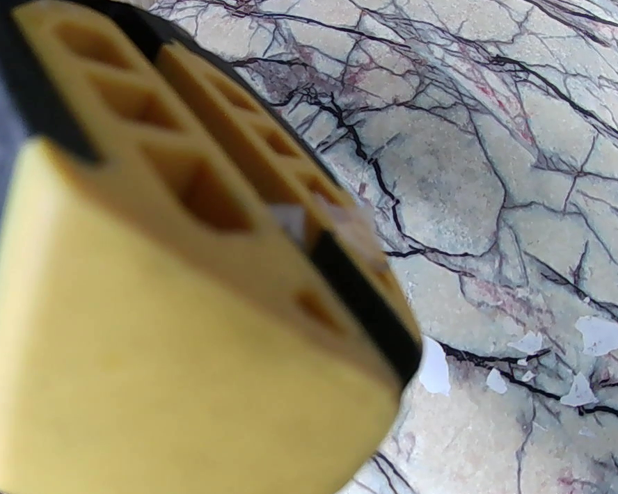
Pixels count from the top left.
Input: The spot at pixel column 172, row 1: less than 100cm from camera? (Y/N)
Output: Y.
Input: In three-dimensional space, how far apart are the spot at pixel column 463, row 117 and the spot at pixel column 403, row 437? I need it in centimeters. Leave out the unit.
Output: 22
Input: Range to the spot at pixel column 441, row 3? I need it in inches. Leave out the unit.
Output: 15
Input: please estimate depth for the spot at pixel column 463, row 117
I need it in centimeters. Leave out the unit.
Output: 32
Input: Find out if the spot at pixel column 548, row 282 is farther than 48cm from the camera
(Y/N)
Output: N.
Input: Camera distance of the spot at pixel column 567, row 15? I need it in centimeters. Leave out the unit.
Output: 33
